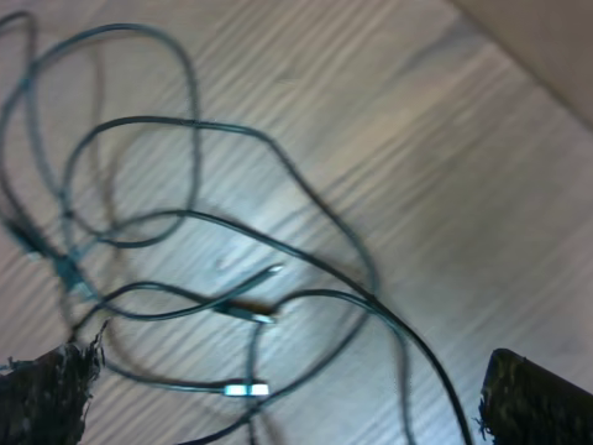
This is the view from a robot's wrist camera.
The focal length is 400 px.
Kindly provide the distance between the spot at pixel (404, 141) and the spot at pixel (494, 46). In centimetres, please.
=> 9 centimetres.
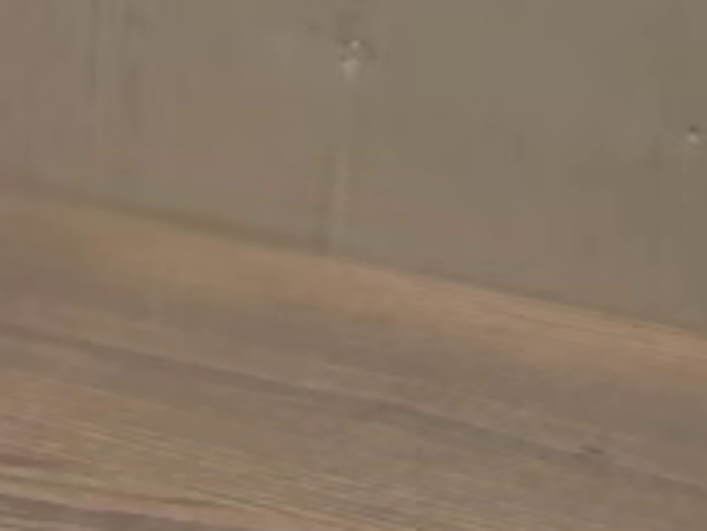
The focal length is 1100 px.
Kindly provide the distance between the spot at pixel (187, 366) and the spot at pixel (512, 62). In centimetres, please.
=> 24 centimetres.
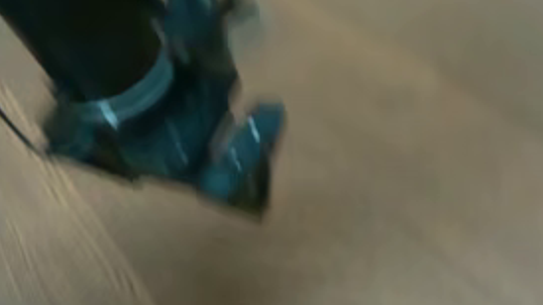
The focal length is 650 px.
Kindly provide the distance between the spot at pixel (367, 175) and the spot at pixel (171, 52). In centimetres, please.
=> 32 centimetres.
